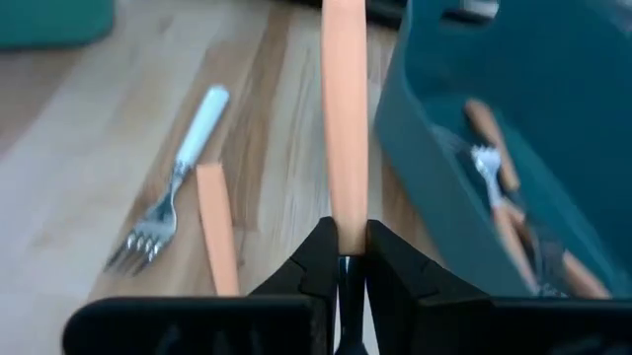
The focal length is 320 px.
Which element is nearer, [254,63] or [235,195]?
[235,195]

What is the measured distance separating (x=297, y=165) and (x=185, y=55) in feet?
0.492

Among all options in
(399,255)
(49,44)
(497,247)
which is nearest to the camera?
(399,255)

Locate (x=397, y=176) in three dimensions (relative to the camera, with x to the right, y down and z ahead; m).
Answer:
(0.065, -0.002, 0.266)

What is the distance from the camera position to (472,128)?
30.0cm

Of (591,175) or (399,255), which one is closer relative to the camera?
(399,255)

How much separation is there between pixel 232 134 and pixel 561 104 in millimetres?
293

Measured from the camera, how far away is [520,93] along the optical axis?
12.41 inches

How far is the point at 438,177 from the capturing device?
20.7cm

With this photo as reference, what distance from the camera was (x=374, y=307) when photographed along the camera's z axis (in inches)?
3.52

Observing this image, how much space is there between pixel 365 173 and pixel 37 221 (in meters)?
0.203

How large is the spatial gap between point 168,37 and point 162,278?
22.4cm

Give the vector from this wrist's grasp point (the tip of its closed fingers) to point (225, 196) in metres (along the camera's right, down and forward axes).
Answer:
(-0.076, -0.006, 0.113)

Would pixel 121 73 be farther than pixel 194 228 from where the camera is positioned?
Yes

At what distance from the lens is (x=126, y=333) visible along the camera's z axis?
0.034m

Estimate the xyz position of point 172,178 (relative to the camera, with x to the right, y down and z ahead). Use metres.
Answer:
(-0.102, 0.000, 0.221)

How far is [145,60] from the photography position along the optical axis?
27.4 cm

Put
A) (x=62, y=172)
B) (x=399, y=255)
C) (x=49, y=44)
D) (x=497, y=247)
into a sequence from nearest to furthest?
(x=399, y=255), (x=497, y=247), (x=62, y=172), (x=49, y=44)

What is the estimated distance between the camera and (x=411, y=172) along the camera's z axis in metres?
0.238

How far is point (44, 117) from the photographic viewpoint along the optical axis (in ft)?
0.738

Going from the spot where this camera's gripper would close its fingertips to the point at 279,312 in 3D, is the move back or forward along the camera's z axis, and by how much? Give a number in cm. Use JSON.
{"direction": "back", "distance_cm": 7.5}

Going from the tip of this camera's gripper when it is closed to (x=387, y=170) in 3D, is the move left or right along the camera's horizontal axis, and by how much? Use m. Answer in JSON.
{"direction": "right", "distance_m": 0.047}

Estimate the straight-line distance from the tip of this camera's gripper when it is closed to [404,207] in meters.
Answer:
0.152

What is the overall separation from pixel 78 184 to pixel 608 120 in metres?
0.401

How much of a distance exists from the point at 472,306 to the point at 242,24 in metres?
0.351

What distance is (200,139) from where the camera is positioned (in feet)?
0.784

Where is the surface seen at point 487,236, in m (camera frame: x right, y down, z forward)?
(0.095, 0.033, 0.180)
